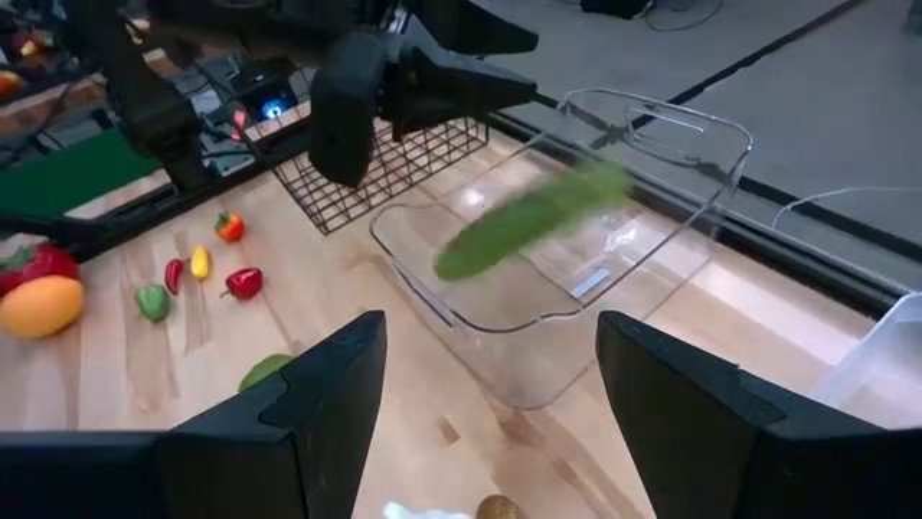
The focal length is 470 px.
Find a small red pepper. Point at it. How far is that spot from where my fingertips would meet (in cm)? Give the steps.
Where the fingertips would meet: at (504, 338), depth ≈ 10.9 cm
Small red pepper: at (245, 281), depth ≈ 47.3 cm
Forward = object depth - fingertip depth = 47.3 - 10.9 = 36.4 cm
Right of the fingertips ≈ -22.7 cm
Down from the fingertips ≈ 0.5 cm
Total distance = √(forward² + right² + down²) = √(36.4² + (-22.7)² + 0.5²) = 42.9 cm
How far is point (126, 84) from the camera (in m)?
0.521
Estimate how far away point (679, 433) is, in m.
0.079
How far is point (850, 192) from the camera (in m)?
1.529
